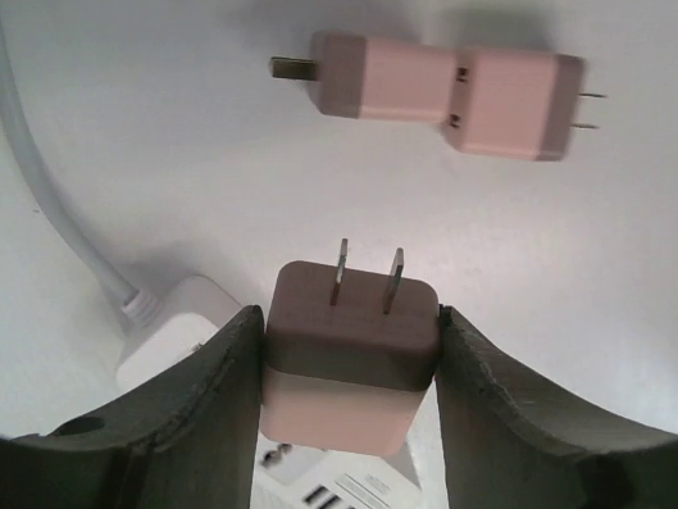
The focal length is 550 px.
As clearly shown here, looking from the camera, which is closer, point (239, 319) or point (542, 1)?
point (239, 319)

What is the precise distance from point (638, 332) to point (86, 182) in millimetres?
281

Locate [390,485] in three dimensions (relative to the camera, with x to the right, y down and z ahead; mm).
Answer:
(25, 112, 268)

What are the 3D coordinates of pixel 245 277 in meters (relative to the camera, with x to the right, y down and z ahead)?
(-0.042, 0.010, 0.248)

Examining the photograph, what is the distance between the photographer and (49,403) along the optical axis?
25.9cm

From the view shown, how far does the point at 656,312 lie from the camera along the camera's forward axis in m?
0.287

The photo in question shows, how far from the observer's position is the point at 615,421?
72mm

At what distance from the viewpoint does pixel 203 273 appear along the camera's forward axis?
24.5 centimetres

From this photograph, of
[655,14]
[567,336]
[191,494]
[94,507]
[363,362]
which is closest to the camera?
[94,507]

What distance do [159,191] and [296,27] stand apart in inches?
3.37

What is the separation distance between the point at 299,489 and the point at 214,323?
0.097m

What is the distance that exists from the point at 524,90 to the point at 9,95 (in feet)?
0.626

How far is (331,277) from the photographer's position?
135mm

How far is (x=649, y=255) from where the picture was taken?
27.2 cm

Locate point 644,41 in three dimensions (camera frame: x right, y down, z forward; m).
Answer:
(0.130, -0.091, 0.229)

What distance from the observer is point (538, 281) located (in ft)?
0.885

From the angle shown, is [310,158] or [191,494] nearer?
[191,494]

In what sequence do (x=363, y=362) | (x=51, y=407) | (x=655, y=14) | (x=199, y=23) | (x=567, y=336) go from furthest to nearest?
(x=567, y=336) > (x=51, y=407) > (x=655, y=14) > (x=199, y=23) > (x=363, y=362)

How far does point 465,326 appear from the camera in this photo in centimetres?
12.2

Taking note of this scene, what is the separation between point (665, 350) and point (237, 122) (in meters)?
0.258

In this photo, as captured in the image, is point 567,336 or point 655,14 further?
point 567,336

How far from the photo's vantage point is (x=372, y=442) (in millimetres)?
146

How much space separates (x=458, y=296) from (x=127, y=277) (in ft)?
0.498
